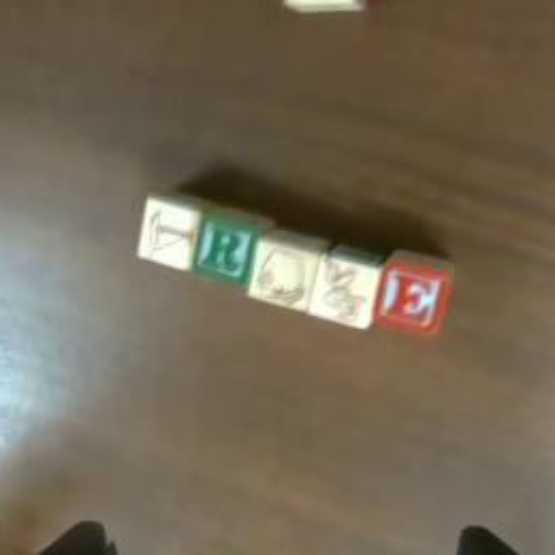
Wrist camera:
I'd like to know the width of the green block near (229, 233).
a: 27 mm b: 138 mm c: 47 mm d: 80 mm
a
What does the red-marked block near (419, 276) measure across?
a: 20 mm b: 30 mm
b
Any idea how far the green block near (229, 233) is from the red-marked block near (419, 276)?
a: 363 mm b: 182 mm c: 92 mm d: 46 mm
c
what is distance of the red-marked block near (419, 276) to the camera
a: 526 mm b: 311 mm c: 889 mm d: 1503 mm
b
